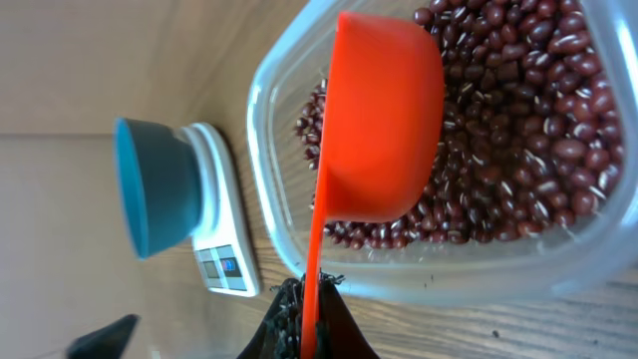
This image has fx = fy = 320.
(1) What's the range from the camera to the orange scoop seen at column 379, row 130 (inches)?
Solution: Looks like 3.6 in.
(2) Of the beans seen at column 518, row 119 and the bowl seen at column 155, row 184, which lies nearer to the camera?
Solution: Closer: the beans
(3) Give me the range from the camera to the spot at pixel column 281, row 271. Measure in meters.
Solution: That's 0.323 m.
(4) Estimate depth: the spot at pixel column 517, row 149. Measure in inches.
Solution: It's 4.3 in away.
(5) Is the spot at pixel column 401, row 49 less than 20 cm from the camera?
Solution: Yes
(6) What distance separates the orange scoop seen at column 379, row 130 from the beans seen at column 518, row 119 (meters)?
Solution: About 0.059 m, straight-line.
